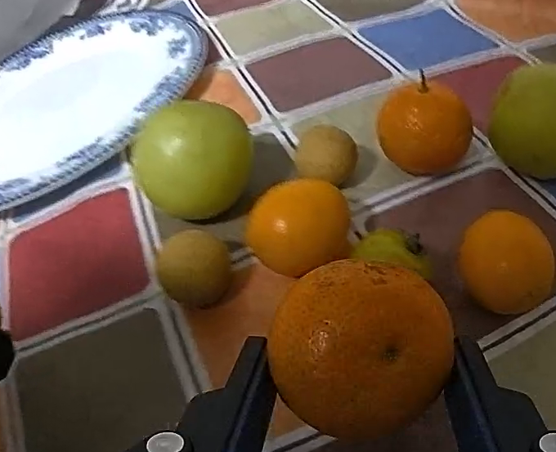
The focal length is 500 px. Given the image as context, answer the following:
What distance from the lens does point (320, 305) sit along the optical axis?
10.3 centimetres

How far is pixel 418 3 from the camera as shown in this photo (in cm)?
32.3

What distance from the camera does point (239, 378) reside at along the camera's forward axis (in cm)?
10.3

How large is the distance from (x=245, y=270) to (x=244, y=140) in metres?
0.050

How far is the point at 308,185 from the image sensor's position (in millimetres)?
179

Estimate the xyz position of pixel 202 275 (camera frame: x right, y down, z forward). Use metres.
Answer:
(-0.027, 0.017, 0.175)

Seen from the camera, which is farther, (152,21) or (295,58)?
(152,21)

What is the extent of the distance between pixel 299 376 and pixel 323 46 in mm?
247

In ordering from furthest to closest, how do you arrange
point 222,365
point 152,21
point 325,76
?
point 152,21 → point 325,76 → point 222,365

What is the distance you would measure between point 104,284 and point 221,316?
56 millimetres

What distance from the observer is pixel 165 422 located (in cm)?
15.6

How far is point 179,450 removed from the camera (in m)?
0.079

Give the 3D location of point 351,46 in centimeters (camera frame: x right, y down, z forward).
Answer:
(4.4, -11.1, 29.6)

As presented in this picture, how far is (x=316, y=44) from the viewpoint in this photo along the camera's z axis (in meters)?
0.304

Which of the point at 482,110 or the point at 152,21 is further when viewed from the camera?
the point at 152,21

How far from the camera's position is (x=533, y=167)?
184mm

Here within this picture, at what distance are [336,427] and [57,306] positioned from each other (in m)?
0.144

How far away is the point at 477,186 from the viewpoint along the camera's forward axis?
7.89 inches

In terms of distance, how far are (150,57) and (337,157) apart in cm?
18.2

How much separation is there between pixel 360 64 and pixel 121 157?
14.5cm

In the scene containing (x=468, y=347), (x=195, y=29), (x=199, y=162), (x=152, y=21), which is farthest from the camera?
(x=152, y=21)

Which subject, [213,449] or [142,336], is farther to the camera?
[142,336]

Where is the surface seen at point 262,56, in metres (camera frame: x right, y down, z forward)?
(-0.011, -0.105, 0.305)
